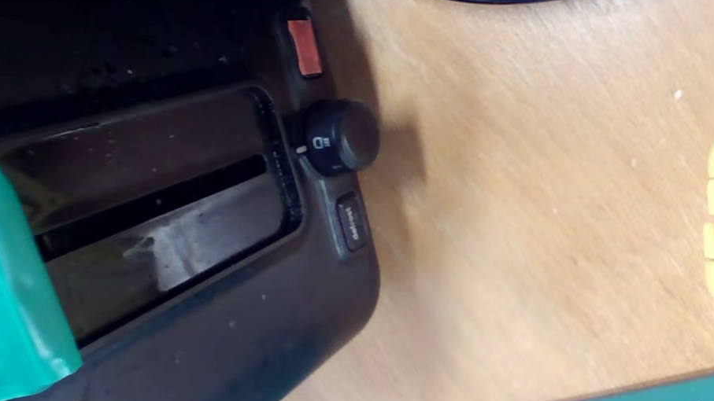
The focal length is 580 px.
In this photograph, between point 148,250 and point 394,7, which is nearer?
point 148,250

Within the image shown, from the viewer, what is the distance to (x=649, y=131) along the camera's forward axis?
0.843 ft

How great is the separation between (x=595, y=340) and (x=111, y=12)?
0.875 ft

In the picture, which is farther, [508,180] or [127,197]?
[508,180]

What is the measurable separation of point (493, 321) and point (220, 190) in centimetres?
17.6

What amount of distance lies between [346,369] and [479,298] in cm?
13.2

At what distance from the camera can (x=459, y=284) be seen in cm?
33.8

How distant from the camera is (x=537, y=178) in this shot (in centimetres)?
29.2

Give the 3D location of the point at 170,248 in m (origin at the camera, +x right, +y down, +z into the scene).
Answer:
(-0.072, 0.019, 0.229)

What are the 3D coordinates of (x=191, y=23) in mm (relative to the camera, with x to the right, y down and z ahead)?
(-67, -72, 247)

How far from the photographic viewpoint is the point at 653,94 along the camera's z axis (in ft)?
0.828

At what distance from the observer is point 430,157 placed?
0.326 meters

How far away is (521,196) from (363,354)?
17.0cm

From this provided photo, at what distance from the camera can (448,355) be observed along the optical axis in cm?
35.8

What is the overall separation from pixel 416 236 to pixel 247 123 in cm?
13.0

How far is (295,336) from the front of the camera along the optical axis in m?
0.274

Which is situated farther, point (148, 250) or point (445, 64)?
point (445, 64)

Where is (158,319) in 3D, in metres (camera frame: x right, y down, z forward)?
(-0.074, 0.044, 0.219)

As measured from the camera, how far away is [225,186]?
0.830 feet

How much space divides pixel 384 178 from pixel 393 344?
0.115m

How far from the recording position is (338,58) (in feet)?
1.133
